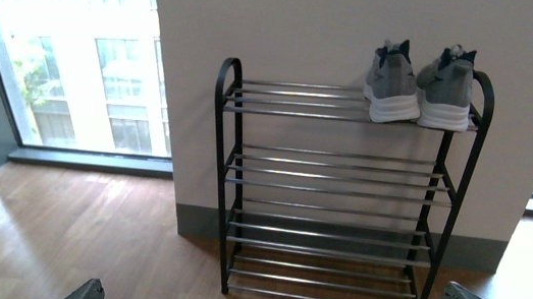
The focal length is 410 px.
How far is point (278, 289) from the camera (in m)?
1.017
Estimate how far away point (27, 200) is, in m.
1.358
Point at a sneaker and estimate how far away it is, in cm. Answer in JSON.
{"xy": [391, 87], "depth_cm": 64.0}
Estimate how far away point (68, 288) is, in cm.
101.4
